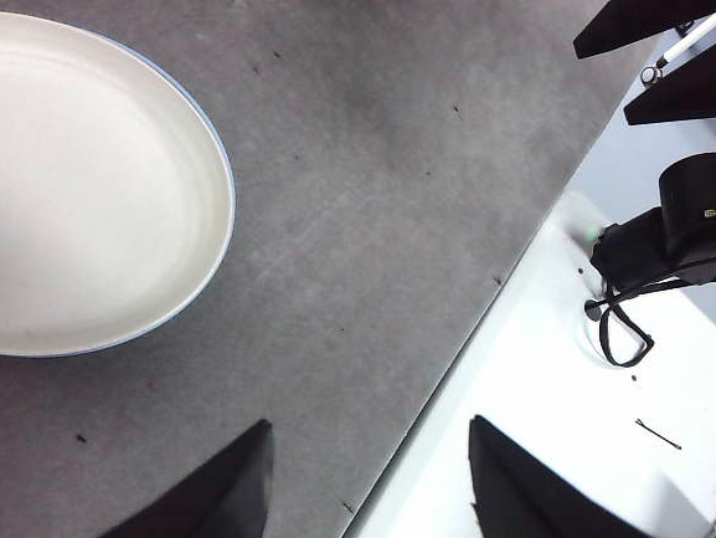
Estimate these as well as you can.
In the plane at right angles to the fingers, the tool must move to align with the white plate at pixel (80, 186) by 0.17 m left and 0.02 m up.
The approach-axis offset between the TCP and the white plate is 0.22 m.
